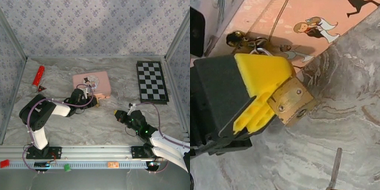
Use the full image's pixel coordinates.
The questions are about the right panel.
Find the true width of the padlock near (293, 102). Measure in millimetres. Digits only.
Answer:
29
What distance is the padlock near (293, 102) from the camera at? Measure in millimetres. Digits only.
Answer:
216
